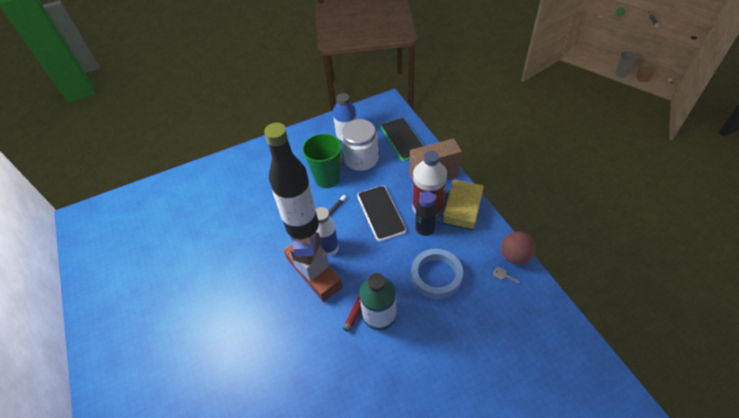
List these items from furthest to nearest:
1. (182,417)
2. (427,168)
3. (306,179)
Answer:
(427,168) > (182,417) > (306,179)

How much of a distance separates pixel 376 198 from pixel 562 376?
20.39 inches

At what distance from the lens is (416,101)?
8.273ft

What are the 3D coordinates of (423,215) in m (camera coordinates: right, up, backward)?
(0.111, -0.013, -0.974)

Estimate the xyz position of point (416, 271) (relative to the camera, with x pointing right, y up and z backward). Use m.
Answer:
(0.095, -0.124, -0.953)

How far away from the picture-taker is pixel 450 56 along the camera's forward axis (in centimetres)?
274.3

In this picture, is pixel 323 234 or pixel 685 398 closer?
pixel 323 234

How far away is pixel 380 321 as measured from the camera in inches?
34.46

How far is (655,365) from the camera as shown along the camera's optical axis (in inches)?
64.23

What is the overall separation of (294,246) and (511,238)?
422 mm

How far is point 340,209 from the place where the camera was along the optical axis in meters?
1.088

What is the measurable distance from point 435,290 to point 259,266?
371 mm

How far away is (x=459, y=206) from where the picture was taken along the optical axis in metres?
1.032

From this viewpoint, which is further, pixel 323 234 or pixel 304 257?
pixel 323 234

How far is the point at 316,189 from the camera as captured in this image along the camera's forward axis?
1128 mm

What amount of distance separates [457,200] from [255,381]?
546mm

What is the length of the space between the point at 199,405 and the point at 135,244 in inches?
16.10

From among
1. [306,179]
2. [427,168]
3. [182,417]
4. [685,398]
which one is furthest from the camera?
[685,398]

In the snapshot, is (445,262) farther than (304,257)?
Yes

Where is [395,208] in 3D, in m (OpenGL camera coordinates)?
(0.058, 0.001, -1.071)

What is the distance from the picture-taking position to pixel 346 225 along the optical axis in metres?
1.059

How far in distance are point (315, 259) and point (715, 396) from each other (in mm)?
1483

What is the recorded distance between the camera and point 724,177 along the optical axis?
6.907 feet
